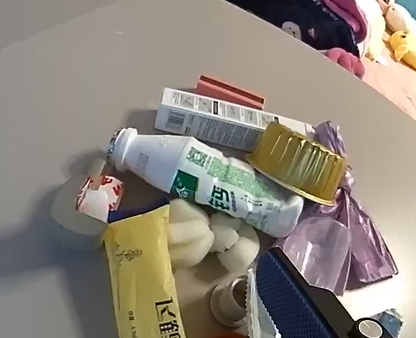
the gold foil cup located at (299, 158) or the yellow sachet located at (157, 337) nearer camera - The yellow sachet.
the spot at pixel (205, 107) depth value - 292 millimeters.
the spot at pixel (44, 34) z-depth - 347 millimeters.
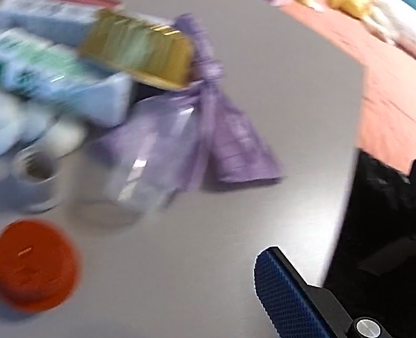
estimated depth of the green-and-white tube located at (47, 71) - 181 millimeters.
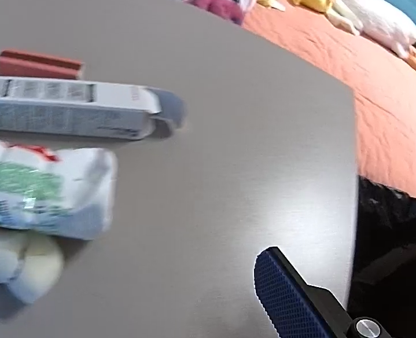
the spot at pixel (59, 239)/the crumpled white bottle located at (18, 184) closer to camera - The crumpled white bottle located at (18, 184).
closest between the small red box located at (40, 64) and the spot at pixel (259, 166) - The small red box located at (40, 64).
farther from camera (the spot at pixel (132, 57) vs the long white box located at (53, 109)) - The spot at pixel (132, 57).
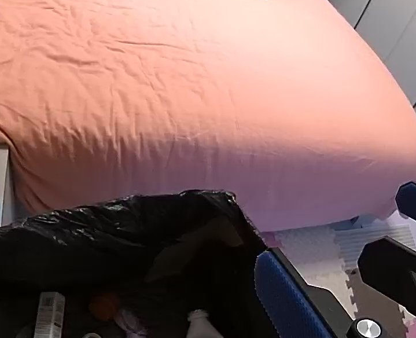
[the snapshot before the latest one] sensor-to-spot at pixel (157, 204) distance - 219 millimeters.
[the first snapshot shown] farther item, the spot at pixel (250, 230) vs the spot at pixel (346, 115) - The spot at pixel (346, 115).
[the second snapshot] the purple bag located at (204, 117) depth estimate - 239 millimeters.
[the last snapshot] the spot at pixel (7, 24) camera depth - 779 millimeters.
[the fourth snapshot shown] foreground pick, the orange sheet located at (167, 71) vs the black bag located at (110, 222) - The black bag.
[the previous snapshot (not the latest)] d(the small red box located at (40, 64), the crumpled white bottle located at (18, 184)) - 122 millimeters.
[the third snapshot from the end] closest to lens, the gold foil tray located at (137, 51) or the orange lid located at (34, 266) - The orange lid.
